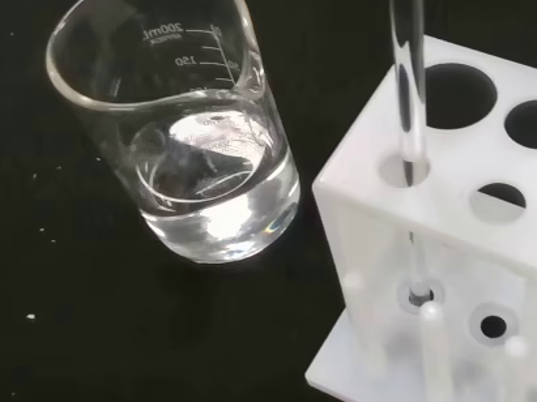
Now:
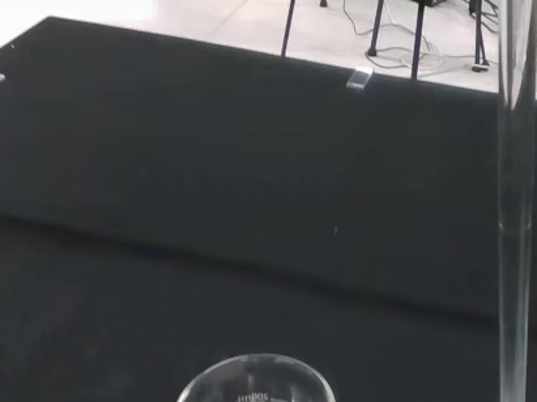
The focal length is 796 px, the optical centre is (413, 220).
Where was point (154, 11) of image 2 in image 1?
out of view
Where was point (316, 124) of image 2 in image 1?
out of view
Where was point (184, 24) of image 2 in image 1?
out of view
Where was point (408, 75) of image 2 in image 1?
out of view
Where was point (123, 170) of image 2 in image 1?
out of view
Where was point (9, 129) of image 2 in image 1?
out of view
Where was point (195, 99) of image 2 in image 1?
out of view
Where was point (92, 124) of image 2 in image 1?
out of view
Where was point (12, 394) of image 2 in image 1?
out of view
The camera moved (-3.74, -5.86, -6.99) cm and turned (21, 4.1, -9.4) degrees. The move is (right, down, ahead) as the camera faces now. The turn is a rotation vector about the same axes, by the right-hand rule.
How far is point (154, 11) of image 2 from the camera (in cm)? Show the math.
In image 1: out of view, so can't triangulate
Depth ~ 268.2 cm
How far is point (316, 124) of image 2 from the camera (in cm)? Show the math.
In image 1: out of view, so can't triangulate
Depth ~ 72.5 cm
